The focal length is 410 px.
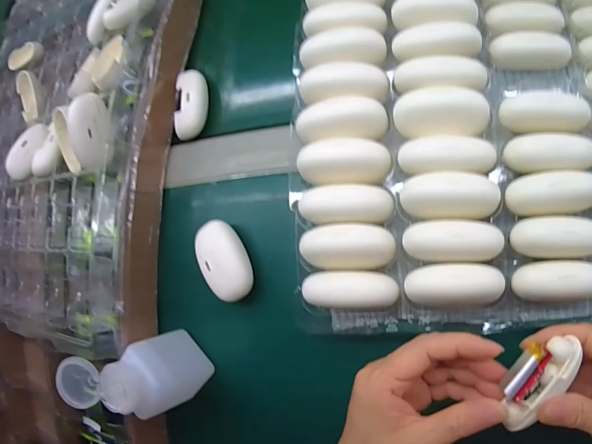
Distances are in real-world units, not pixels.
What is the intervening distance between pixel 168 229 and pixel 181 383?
5.81 inches

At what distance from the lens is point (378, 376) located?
216mm

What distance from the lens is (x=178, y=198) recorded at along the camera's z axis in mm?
396

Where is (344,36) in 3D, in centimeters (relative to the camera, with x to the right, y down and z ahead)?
(3.2, -14.9, 30.7)

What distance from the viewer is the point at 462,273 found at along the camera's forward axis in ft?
0.838

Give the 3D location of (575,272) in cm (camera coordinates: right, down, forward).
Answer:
(18.5, 3.3, 22.7)

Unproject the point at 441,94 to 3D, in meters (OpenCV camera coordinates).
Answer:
(0.099, -0.093, 0.270)

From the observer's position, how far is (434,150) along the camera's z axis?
26.8 cm

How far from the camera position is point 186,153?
1.297 ft

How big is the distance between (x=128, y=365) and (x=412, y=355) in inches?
8.68

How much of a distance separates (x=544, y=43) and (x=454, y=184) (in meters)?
0.145

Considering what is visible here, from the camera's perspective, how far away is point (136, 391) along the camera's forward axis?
0.286 m

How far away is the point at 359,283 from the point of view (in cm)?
27.9

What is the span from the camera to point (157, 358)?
0.313 meters

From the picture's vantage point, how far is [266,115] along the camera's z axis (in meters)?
0.373
